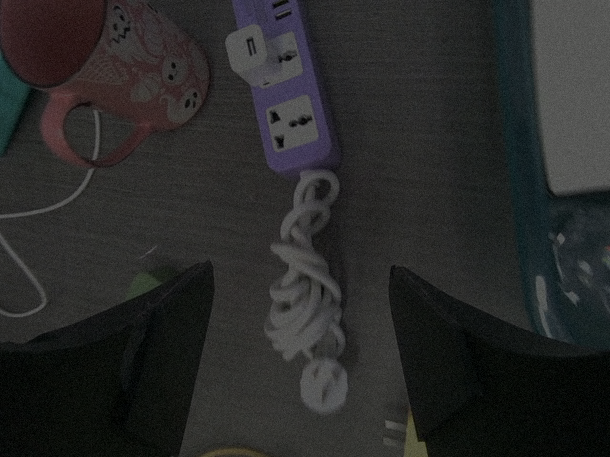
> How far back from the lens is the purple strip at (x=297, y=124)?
26.0 centimeters, roughly.
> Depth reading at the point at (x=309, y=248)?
Approximately 25.6 centimeters.
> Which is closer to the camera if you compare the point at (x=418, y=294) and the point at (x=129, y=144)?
The point at (x=418, y=294) is the nearer one.
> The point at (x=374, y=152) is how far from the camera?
Roughly 28.3 centimeters.
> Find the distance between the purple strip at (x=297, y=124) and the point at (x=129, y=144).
It comes to 13.1 centimeters.
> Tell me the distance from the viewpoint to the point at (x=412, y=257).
That's 27.7 centimeters.
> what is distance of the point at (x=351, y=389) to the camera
Close to 29.0 centimeters.
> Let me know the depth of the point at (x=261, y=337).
Depth: 31.0 centimeters.
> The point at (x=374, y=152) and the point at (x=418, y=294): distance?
Close to 19.1 centimeters.
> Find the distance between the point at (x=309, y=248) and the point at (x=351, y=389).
That's roughly 12.3 centimeters.
